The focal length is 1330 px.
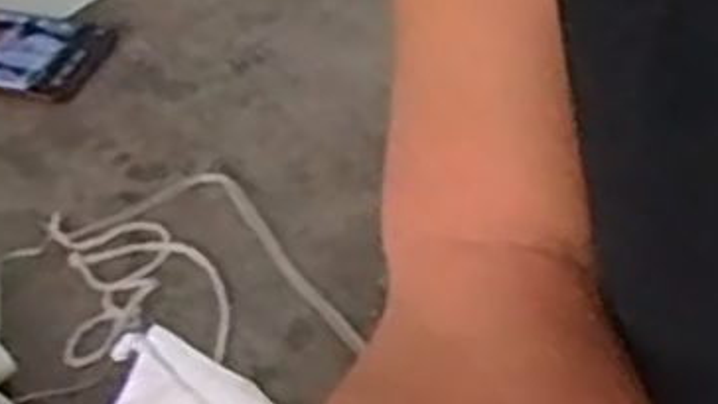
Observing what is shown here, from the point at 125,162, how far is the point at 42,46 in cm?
10.8

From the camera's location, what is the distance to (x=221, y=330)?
63.4 centimetres

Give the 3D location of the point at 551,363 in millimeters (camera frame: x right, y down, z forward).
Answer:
(45, 38, 308)

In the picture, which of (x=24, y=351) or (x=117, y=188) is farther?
(x=117, y=188)

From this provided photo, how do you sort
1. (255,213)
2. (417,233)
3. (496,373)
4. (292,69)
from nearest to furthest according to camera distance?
1. (496,373)
2. (417,233)
3. (255,213)
4. (292,69)

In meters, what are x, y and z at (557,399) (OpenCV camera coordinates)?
(0.046, 0.045, 0.304)

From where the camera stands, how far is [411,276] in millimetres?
344

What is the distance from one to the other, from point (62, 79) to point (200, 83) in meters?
0.080

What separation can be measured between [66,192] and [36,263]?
0.054 metres

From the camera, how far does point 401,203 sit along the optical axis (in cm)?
35.6

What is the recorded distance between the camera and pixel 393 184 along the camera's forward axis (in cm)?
36.2

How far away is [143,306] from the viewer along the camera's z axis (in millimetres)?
644

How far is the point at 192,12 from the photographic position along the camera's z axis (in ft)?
2.713

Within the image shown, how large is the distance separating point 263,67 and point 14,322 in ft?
0.755

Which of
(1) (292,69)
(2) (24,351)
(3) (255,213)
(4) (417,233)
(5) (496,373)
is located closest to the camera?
(5) (496,373)

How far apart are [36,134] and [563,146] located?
0.472m

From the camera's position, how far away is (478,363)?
0.314 meters

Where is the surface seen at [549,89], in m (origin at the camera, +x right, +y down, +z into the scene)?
(0.049, -0.029, 0.341)

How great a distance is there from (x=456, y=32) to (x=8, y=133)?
1.472 ft

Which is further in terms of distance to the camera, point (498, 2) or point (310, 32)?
point (310, 32)

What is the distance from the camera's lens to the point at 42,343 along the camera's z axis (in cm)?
62.8

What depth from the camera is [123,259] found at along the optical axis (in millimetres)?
673

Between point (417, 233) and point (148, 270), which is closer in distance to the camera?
point (417, 233)
